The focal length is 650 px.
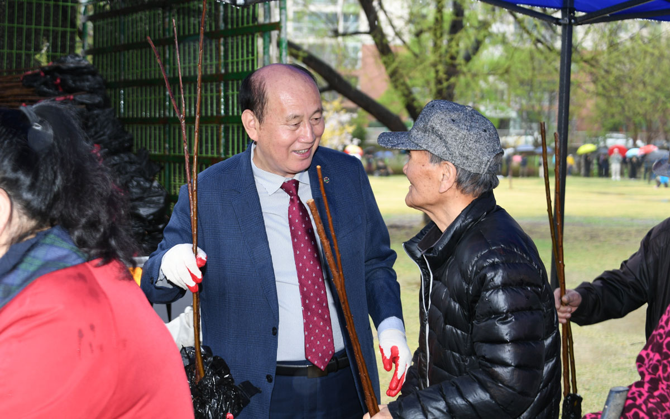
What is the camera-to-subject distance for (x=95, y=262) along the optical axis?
1288 millimetres

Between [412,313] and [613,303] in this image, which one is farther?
[412,313]

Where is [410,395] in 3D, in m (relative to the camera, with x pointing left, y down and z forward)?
(-0.21, 0.53, 1.84)

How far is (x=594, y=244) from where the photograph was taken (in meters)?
14.3

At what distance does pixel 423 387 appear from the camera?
7.06 feet

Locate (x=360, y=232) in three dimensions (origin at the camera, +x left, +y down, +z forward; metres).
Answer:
(-0.10, 0.09, 2.65)

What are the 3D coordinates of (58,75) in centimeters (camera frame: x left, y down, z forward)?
(228, -110, 533)

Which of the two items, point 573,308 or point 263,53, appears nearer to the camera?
point 573,308

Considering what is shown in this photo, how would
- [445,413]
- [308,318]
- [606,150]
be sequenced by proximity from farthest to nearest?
[606,150]
[308,318]
[445,413]

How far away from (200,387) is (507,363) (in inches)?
42.5

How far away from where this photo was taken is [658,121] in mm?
39438

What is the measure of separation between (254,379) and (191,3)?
143 inches

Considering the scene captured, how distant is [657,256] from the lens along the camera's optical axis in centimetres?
273

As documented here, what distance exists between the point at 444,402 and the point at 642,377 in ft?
1.70

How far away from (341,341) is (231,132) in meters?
2.59

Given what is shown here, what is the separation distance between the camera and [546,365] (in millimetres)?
1862

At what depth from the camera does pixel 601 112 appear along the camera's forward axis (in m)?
35.8

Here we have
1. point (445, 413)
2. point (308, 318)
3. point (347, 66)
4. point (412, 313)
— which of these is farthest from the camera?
point (347, 66)

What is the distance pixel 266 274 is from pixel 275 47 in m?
2.37

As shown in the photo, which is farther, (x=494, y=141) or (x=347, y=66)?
(x=347, y=66)

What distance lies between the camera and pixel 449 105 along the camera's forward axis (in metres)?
2.11

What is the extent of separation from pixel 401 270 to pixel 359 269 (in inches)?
350

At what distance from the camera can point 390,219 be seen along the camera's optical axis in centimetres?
1822
